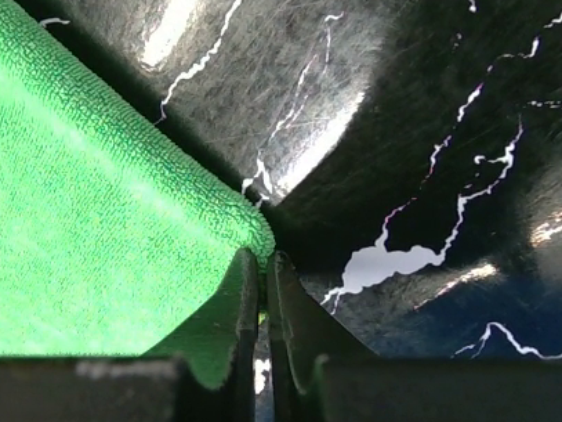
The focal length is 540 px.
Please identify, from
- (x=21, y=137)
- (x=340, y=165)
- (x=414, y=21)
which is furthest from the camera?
(x=21, y=137)

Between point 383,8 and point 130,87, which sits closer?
point 383,8

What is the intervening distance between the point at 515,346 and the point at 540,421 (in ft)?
0.376

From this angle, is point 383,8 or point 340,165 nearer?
point 383,8

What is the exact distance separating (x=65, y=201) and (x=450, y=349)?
0.120 m

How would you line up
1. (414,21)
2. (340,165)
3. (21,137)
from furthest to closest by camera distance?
(21,137) → (340,165) → (414,21)

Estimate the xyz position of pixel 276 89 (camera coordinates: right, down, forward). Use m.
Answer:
(-0.001, -0.029, 0.128)

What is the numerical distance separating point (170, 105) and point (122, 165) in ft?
0.068

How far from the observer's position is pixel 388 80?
117mm

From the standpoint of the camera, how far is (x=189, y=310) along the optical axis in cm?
16.6

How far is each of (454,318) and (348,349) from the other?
0.066m

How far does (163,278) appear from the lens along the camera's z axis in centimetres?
16.4

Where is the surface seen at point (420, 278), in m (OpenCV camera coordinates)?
(0.035, 0.017, 0.138)

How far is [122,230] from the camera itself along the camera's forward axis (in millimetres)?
161

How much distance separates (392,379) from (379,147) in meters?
0.096

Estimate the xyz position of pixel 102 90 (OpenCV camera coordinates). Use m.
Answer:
(-0.048, -0.032, 0.143)

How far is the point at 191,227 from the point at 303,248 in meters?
0.031

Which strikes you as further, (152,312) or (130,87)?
(152,312)

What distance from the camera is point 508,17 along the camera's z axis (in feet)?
0.336

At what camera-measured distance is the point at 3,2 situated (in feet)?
0.463

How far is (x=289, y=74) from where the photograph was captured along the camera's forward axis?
4.92 inches

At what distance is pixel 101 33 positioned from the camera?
0.458 ft

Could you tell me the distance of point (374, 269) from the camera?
142 millimetres
